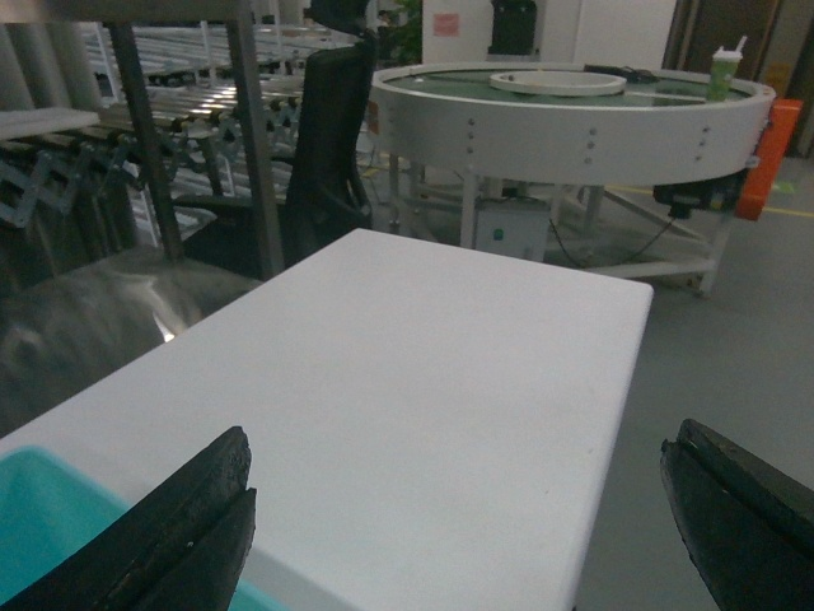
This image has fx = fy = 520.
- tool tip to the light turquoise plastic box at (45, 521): 34.3 centimetres.
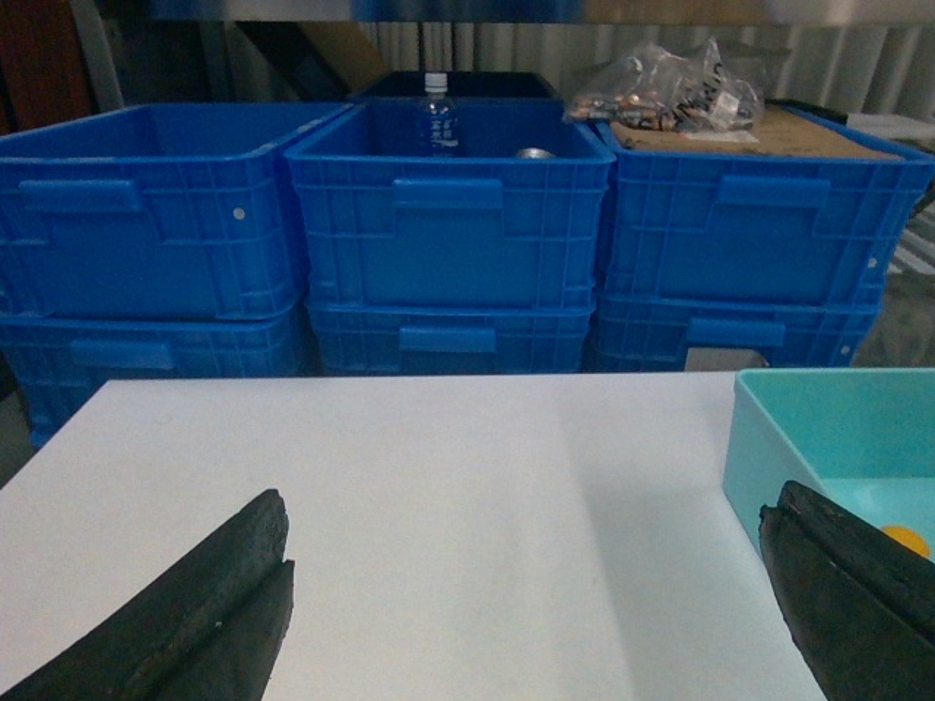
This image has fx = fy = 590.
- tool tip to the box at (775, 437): 32.5 centimetres.
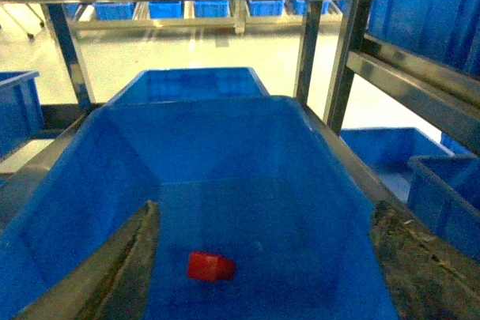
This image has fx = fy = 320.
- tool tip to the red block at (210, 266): 31.6 centimetres.
